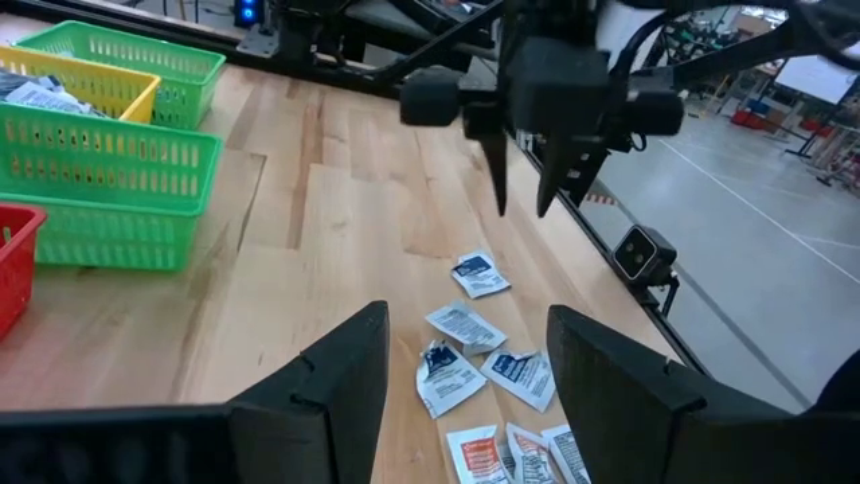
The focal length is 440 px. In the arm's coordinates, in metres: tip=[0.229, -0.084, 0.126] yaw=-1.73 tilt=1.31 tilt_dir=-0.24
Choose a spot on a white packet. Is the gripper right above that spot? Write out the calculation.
White packet: at (454, 320)
Going straight down, the gripper lands: below the picture
Error right in the picture ≈ 0.047 m
Error up in the picture ≈ 0.154 m
Picture right, in the arm's axes = (cos(yaw), sin(yaw)) = (cos(-1.73), sin(-1.73)) = (-0.159, -0.987)
Picture up, in the arm's axes = (-sin(yaw), cos(yaw)) = (0.987, -0.159)
Move = error right × picture right + error up × picture up = 0.047 × (-0.159, -0.987) + 0.154 × (0.987, -0.159) = (0.145, -0.071) m
Target = tip + move = (0.229, -0.084) + (0.145, -0.071) = (0.374, -0.155) m
Length of the move = √(0.145² + (-0.071)²) = 0.161 m
Lined up (within 0.02 m)? 0.161 ≥ 0.02, so no
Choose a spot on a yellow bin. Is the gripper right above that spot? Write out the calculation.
Yellow bin: at (117, 89)
Going straight down, the gripper lands: below the picture
Error right in the picture ≈ -0.280 m
Error up in the picture ≈ 0.328 m
Picture right, in the arm's axes = (cos(yaw), sin(yaw)) = (cos(-1.73), sin(-1.73)) = (-0.159, -0.987)
Picture up, in the arm's axes = (-sin(yaw), cos(yaw)) = (0.987, -0.159)
Move = error right × picture right + error up × picture up = -0.280 × (-0.159, -0.987) + 0.328 × (0.987, -0.159) = (0.368, 0.224) m
Target = tip + move = (0.229, -0.084) + (0.368, 0.224) = (0.597, 0.140) m
Length of the move = √(0.368² + 0.224²) = 0.431 m
Lined up (within 0.02 m)? 0.431 ≥ 0.02, so no
